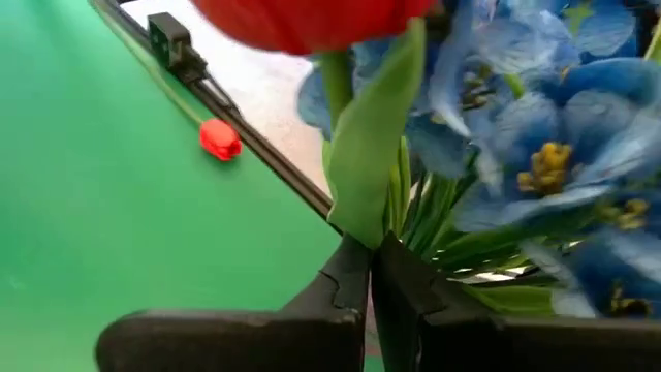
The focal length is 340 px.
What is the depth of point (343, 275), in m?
0.074
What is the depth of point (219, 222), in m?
0.321
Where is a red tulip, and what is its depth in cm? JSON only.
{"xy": [219, 135], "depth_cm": 34.9}
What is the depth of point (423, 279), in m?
0.073
